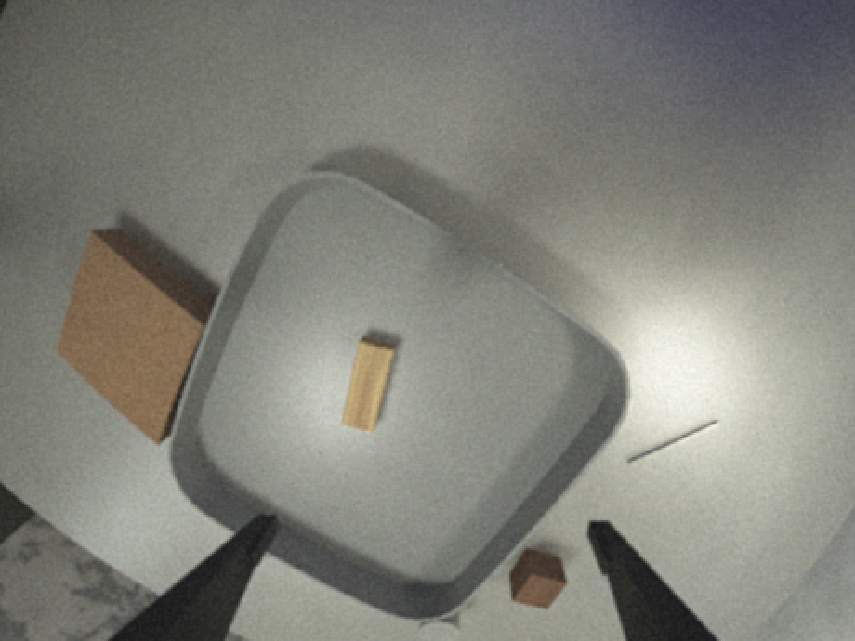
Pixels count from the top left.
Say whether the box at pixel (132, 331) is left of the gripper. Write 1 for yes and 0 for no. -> 1
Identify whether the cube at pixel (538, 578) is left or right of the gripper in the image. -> Right
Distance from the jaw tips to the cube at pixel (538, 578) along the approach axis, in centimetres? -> 10.6 centimetres
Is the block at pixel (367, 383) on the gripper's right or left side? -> Left
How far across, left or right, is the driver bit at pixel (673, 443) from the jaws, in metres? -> Right by 0.145 metres
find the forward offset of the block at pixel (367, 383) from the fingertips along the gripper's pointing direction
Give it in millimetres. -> 117 millimetres
